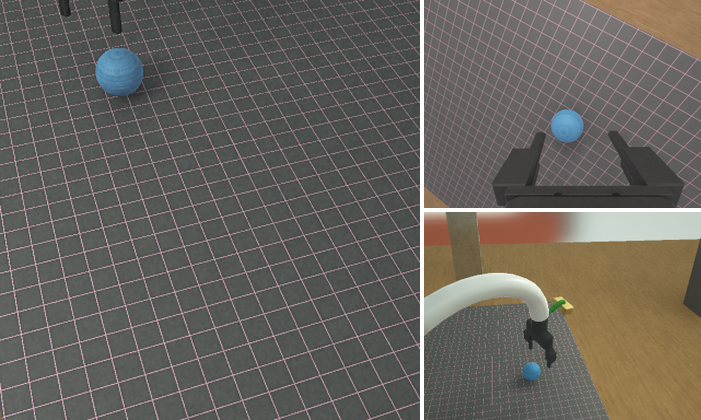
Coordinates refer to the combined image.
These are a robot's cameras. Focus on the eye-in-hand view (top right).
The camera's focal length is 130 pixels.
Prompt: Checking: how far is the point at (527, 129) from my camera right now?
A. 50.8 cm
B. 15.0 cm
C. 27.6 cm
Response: C. 27.6 cm

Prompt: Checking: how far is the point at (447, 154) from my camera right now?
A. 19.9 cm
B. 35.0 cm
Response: B. 35.0 cm

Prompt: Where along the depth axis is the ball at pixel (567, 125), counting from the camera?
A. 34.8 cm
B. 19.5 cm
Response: B. 19.5 cm

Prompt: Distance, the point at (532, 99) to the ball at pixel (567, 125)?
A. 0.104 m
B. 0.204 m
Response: A. 0.104 m

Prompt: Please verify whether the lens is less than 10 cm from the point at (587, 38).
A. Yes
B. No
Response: B. No

